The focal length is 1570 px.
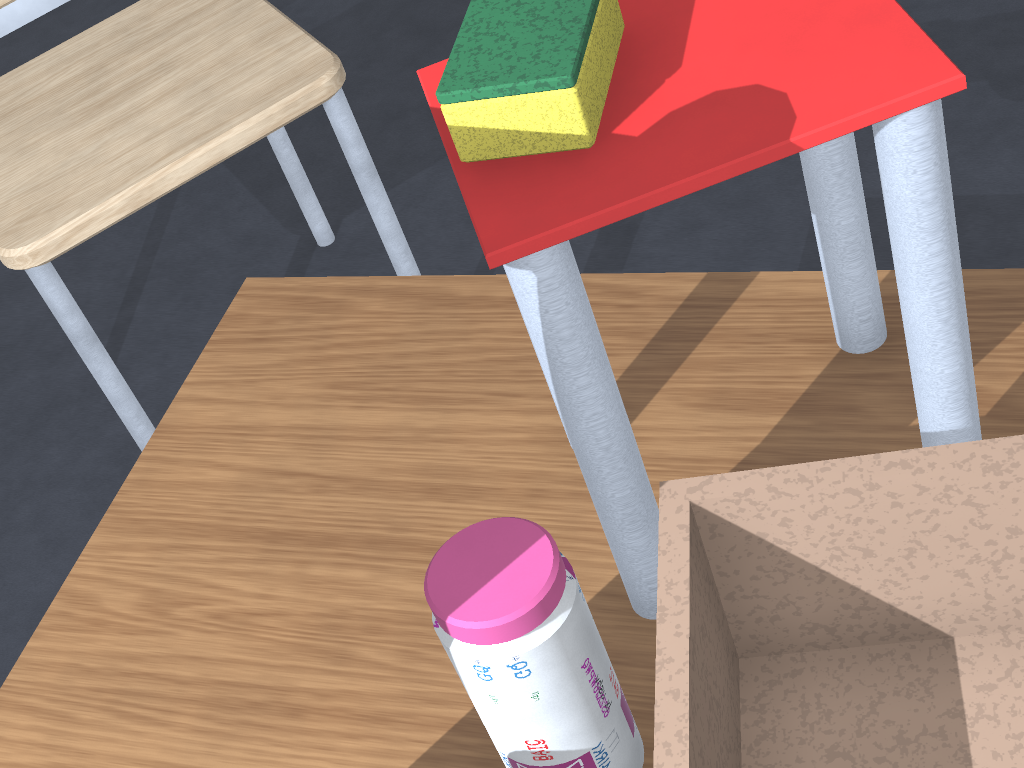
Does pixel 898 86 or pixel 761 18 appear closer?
pixel 898 86

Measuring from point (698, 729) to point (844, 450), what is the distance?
26.2 centimetres

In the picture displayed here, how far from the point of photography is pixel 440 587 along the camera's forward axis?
0.64 meters

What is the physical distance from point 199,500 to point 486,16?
1.305ft

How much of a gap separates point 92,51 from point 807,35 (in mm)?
1480

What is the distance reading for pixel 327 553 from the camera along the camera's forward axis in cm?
89.2

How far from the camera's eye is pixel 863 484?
2.182 feet

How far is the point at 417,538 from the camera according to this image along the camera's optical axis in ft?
2.89

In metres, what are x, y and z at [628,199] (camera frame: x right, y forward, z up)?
(0.046, 0.625, 0.073)

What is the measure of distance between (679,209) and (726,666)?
1.50 m

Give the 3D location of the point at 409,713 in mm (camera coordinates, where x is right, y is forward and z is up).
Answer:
(-52, 795, -167)

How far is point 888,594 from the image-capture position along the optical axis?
0.71m

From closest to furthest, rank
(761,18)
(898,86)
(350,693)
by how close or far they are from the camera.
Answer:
(898,86), (761,18), (350,693)

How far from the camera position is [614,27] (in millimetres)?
698

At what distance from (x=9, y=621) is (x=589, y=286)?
1.23 m

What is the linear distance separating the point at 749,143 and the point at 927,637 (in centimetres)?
25.9

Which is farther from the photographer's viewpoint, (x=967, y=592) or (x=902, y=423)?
(x=902, y=423)

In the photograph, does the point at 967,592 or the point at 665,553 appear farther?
the point at 967,592

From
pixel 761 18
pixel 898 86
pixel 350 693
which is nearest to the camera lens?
pixel 898 86

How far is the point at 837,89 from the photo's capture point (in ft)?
2.09

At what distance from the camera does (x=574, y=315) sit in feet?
2.16

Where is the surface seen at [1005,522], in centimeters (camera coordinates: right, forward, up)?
(21.2, 67.4, -5.9)

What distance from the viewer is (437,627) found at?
65.3 cm
